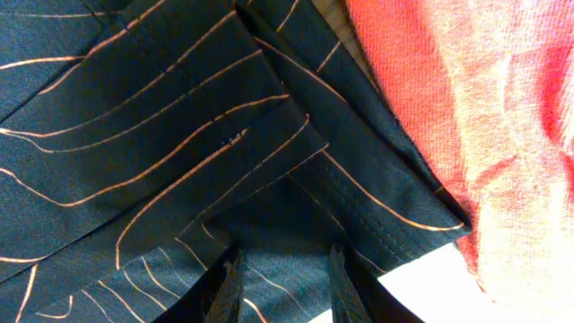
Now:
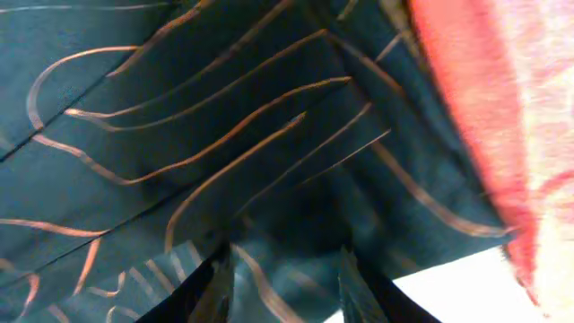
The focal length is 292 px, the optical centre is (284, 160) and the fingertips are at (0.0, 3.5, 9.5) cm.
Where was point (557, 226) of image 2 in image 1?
[495, 214]
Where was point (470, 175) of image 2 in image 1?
[420, 172]
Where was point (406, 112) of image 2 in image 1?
[351, 118]
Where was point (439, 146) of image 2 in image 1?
[387, 148]
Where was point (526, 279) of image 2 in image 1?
[473, 267]
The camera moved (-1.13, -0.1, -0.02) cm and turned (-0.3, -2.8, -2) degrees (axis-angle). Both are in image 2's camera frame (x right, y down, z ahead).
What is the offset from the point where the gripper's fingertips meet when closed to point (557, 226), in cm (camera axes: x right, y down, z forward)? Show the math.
Match in image 1: (495, 214)
Lens distortion: small
With the camera's turn undone = (495, 214) rotated by (0.3, 2.8, 2) degrees = (515, 222)
Parallax in x = 515 − 557 = -42 px
Pixels from centre = 515 − 284 = 231 px
Depth = (focal length × move right − pixels from centre × move ahead) / parallax = (292 × (-1.13) − 231 × (-0.02)) / (-42) = (-329.96 − (-4.62)) / (-42) = -325.34 / (-42) = 7.7 cm
Right of the camera = (x − centre x) × depth / focal length = (557 − 284) × 7.7 / 292 = 7.2 cm
Down from the camera = (y − centre y) × depth / focal length = (226 − 160) × 7.7 / 292 = 1.7 cm
From the fingertips = (right, down, depth) − fingertips = (7.2, 1.7, 7.7) − (0.0, 3.5, 9.5) = (7.2, -1.8, -1.8) cm
Between the fingers? no
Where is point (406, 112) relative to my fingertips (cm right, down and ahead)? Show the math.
Match in image 1: (351, 118)
Lens distortion: small
With the camera's turn undone = (351, 118) rotated by (0.3, 2.8, 2) degrees = (368, 119)
Parallax in x = 368 − 406 = -38 px
Pixels from centre = 368 − 284 = 84 px
Depth = (focal length × move right − pixels from centre × move ahead) / parallax = (292 × (-1.13) − 84 × (-0.02)) / (-38) = (-329.96 − (-1.68)) / (-38) = -328.28 / (-38) = 8.6 cm
Right of the camera = (x − centre x) × depth / focal length = (406 − 284) × 8.6 / 292 = 3.6 cm
Down from the camera = (y − centre y) × depth / focal length = (112 − 160) × 8.6 / 292 = -1.4 cm
From the fingertips = (right, down, depth) − fingertips = (3.6, -1.4, 8.6) − (0.0, 3.5, 9.5) = (3.6, -4.9, -0.9) cm
Between the fingers? no
